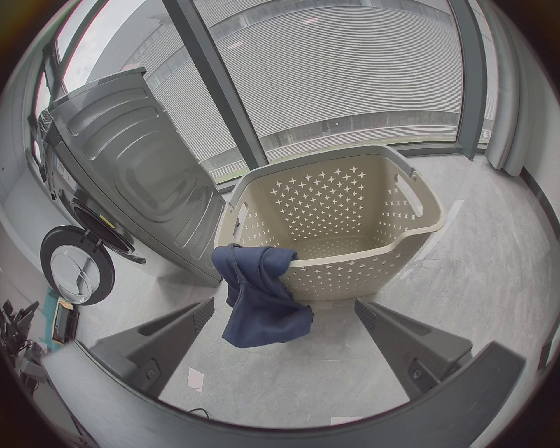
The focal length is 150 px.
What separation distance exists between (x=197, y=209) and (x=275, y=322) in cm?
48.1

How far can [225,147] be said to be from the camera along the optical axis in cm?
87.8

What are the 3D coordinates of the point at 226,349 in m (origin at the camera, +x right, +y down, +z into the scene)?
(-0.191, 0.443, 0.418)

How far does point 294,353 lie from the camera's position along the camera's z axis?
36.2 cm

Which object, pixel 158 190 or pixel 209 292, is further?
pixel 209 292

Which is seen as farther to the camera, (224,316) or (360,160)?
(224,316)

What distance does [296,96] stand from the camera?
2.134 ft

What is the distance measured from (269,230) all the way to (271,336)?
0.310 metres

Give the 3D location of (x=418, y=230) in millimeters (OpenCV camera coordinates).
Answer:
(171, 8, 147)

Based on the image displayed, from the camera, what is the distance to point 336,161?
335mm

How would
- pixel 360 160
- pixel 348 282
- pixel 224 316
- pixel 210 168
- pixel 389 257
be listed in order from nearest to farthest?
pixel 389 257 → pixel 348 282 → pixel 360 160 → pixel 224 316 → pixel 210 168

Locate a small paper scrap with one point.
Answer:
(196, 379)

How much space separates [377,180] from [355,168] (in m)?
0.066

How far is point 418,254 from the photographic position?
40.6cm

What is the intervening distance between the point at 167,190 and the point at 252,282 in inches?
16.63

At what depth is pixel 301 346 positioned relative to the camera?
0.371 meters

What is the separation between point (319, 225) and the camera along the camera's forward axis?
51.8cm

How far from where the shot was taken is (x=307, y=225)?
52.4 centimetres
